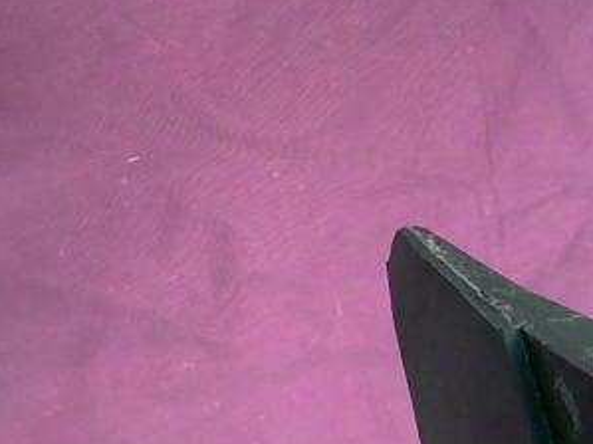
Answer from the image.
Looking through the camera, the spot at pixel x=387, y=98 is about 11.2 inches away.
Measured from the camera, the spot at pixel x=298, y=34 is 10.3 inches away.
Relative to the camera, the spot at pixel x=397, y=72 sits at a depth of 11.1 inches.
From the viewpoint of this photo, the spot at pixel x=129, y=88 is 9.7 inches away.
The scene depth at the spot at pixel x=405, y=276 is 5.6 inches.
From where the picture was taken, the spot at pixel x=550, y=228 is about 13.1 inches away.
The distance from the camera to the spot at pixel x=352, y=292 is 12.0 inches.
The 3D distance between the spot at pixel x=298, y=34 and the spot at pixel x=387, y=98 comes to 1.7 inches.
